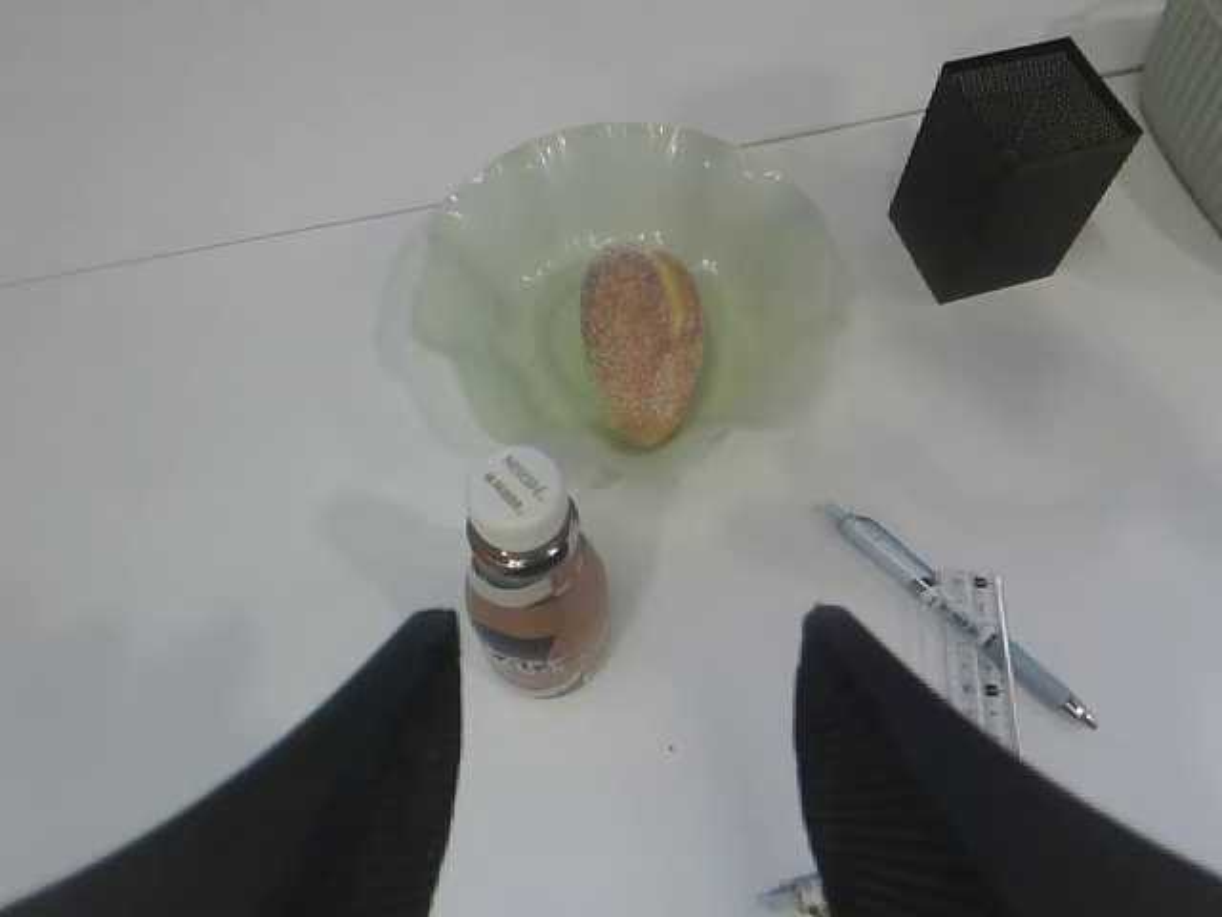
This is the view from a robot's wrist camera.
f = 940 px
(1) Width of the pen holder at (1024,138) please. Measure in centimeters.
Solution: Approximately 9.6 cm.
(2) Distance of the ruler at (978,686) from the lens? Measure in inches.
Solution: Approximately 16.6 in.
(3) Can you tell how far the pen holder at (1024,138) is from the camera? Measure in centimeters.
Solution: Approximately 44.7 cm.
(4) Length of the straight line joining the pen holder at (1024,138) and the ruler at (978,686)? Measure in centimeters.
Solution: Approximately 25.5 cm.
